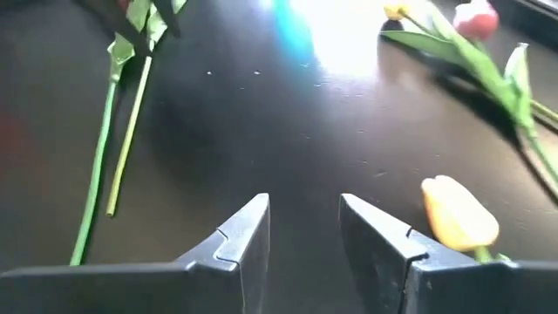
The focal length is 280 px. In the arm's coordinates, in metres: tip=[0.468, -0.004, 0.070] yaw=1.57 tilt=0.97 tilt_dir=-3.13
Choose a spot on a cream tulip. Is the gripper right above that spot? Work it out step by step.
Cream tulip: pixel (458, 214)
Where the gripper would land: (305, 257)
Error right in the image ≈ 0.087 m
Error up in the image ≈ 0.017 m
Image right, in the arm's axes = (cos(yaw), sin(yaw)) = (cos(1.57), sin(1.57)) = (0.001, 1.000)
Image up, in the arm's axes = (-sin(yaw), cos(yaw)) = (-1.000, 0.001)
Move = error right · image right + error up · image up = 0.087 · (0.001, 1.000) + 0.017 · (-1.000, 0.001) = (-0.017, 0.087) m
New position = tip + move = (0.468, -0.004) + (-0.017, 0.087) = (0.451, 0.083) m
Length of the move = √((-0.017)² + 0.087²) = 0.089 m
Lined up (within 0.02 m)? 0.089 ≥ 0.02, so no
